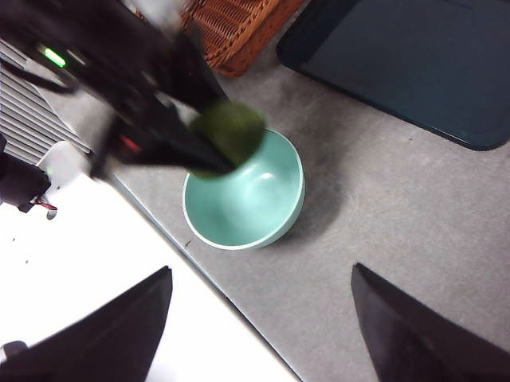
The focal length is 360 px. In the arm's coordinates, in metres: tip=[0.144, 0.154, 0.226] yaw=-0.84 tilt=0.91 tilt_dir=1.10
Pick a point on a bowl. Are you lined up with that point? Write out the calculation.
Bowl: pixel (248, 195)
Spot straight below the gripper: (365, 329)
Gap right in the image ≈ -0.103 m
Gap up in the image ≈ 0.134 m
Image right, in the arm's axes = (cos(yaw), sin(yaw)) = (cos(-0.84), sin(-0.84)) = (0.667, -0.745)
Image up, in the arm's axes = (-sin(yaw), cos(yaw)) = (0.745, 0.667)
Move = gap right · image right + gap up · image up = -0.103 · (0.667, -0.745) + 0.134 · (0.745, 0.667) = (0.031, 0.166) m
Goal = tip + move = (0.144, 0.154) + (0.031, 0.166) = (0.175, 0.320) m
Length of the move = √(0.031² + 0.166²) = 0.169 m
Lined up (within 0.02 m)? 0.169 ≥ 0.02, so no
